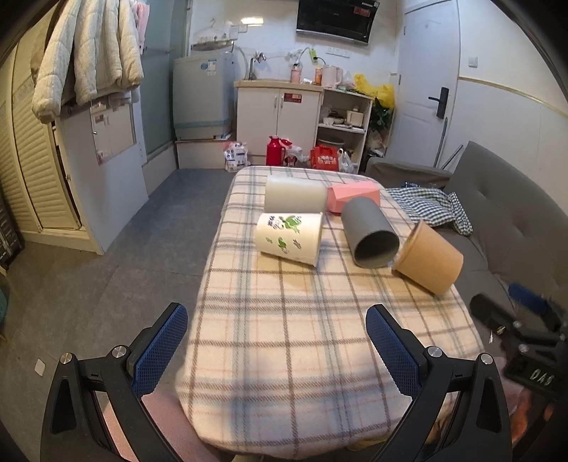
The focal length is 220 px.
Query: If the arm adds an item to the left end of the row formed by the printed white cup @ (x=293, y=236) and the brown paper cup @ (x=429, y=258), which one does it go next to, the printed white cup @ (x=293, y=236) or the brown paper cup @ (x=429, y=258)?
A. the printed white cup
B. the brown paper cup
Result: A
Query: If you trim the photo inward from its left edge, which gets cut off first, the printed white cup @ (x=293, y=236) or the brown paper cup @ (x=429, y=258)?
A. the printed white cup
B. the brown paper cup
Result: A
